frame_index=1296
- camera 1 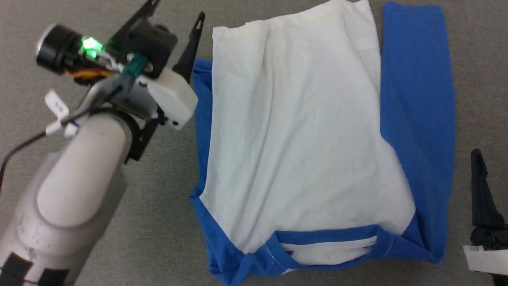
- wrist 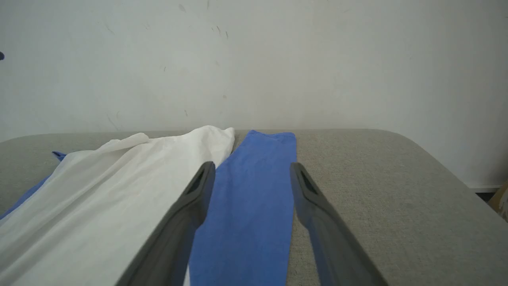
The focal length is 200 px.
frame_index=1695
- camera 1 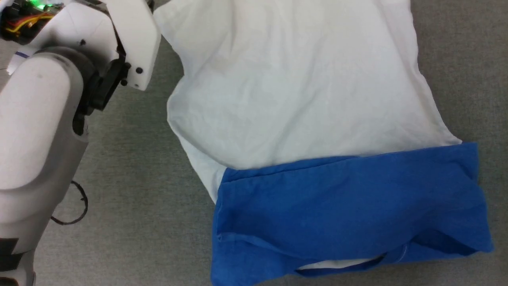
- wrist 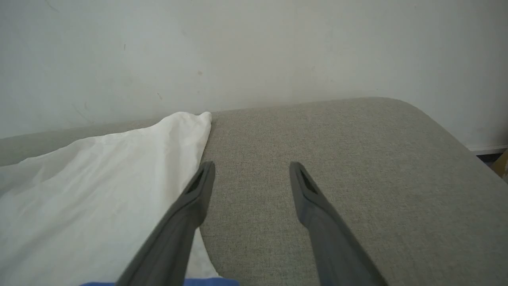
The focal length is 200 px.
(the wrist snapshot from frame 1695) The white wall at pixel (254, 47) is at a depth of 43.1 cm.
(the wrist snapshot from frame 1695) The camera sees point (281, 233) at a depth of 18.5 cm.
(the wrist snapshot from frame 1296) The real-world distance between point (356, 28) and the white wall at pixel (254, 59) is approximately 24.1 cm.
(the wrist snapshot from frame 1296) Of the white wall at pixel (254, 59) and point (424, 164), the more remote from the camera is the white wall at pixel (254, 59).
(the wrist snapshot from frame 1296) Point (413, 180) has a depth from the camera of 28.4 cm.
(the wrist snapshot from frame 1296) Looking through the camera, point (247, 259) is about 18.7 cm away.
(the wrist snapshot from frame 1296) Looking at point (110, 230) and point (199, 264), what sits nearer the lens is point (199, 264).
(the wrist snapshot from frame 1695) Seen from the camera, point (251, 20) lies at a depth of 39.4 cm.
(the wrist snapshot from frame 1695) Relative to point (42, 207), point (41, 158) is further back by 6.6 cm.
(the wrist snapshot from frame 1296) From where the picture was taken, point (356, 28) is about 43.3 cm away.
